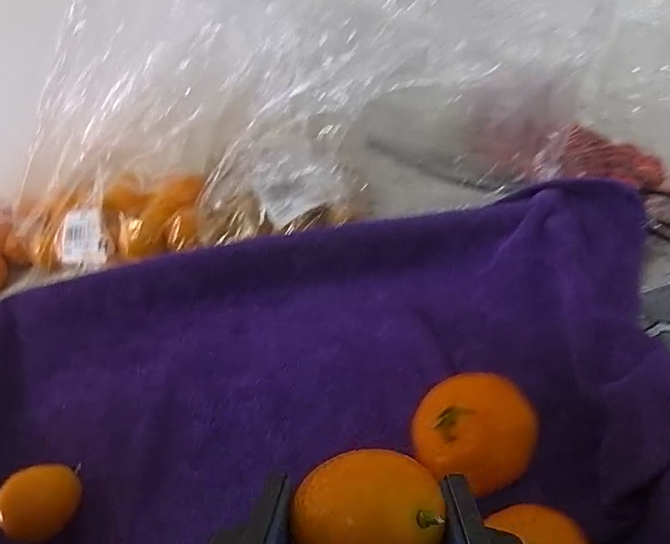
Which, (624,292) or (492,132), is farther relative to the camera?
(492,132)

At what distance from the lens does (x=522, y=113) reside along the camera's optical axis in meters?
0.250

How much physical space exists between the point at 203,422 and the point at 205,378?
0.086 ft

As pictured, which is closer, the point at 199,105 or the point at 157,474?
the point at 157,474

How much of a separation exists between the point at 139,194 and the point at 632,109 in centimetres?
34.1

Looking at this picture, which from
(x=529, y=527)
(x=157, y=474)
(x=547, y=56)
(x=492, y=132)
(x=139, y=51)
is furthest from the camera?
(x=139, y=51)

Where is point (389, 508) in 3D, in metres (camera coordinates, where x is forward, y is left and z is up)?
(0.091, -0.010, -0.046)

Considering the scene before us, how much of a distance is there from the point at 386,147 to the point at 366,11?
0.077 m

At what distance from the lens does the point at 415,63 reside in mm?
246

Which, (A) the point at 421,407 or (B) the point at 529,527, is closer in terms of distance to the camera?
(B) the point at 529,527

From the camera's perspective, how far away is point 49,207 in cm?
34.1

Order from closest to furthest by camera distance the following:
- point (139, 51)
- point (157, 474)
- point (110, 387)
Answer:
point (157, 474)
point (110, 387)
point (139, 51)

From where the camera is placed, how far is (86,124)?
0.321m

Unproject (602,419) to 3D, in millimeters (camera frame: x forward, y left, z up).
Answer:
(161, -96, -50)

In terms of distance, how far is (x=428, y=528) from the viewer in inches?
3.61

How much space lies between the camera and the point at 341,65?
26.4 cm

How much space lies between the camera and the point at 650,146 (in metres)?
0.298

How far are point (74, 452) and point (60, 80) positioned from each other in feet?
0.805

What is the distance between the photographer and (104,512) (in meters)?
0.182

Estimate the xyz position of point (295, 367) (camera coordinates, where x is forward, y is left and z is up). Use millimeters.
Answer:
(230, 18, -43)

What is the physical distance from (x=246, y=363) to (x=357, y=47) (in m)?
0.172

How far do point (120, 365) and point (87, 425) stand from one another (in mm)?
39

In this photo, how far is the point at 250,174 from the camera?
0.939 ft
